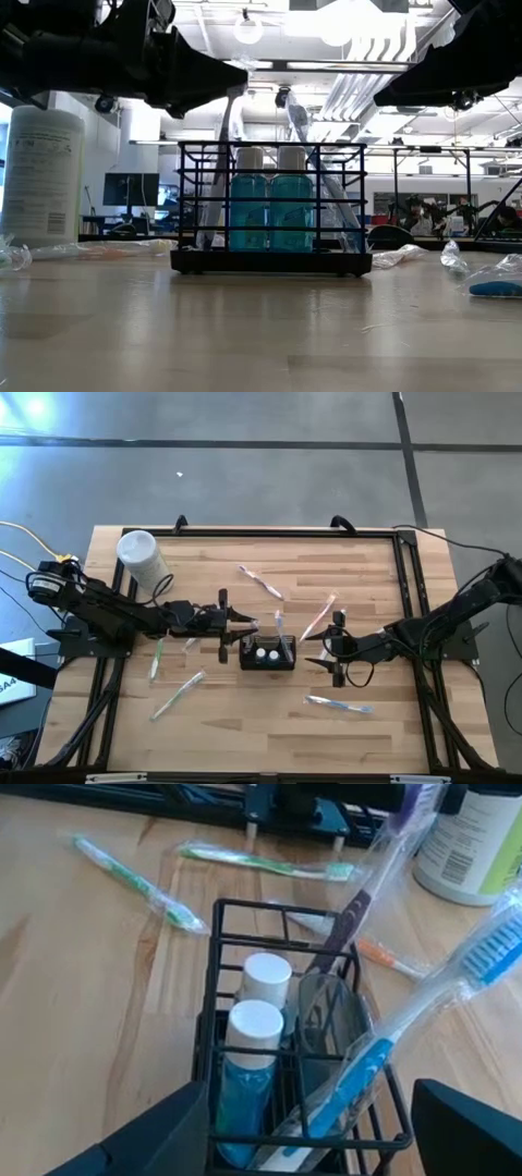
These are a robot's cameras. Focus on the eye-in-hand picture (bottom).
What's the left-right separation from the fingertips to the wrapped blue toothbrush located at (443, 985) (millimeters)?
I'd say 48 mm right.

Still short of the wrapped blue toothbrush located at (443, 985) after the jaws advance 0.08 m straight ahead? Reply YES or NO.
NO.

